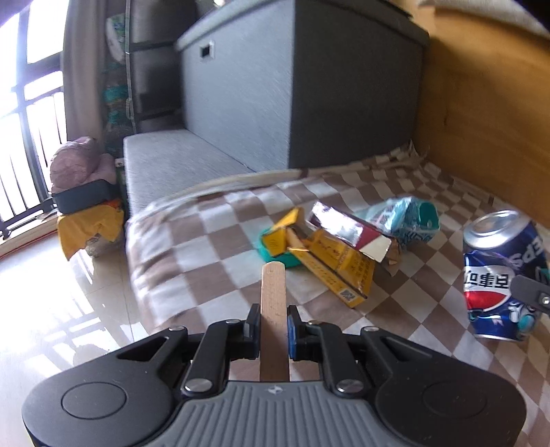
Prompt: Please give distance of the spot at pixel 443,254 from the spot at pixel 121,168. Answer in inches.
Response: Roughly 45 in.

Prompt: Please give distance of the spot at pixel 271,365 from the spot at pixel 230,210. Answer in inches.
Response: Roughly 8 in.

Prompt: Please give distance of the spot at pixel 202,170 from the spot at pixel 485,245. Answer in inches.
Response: Roughly 18 in.

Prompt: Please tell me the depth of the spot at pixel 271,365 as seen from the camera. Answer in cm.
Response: Close to 10 cm.

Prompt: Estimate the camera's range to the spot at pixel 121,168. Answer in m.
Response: Depth: 0.92 m.

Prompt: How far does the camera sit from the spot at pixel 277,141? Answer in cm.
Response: Depth: 37 cm.

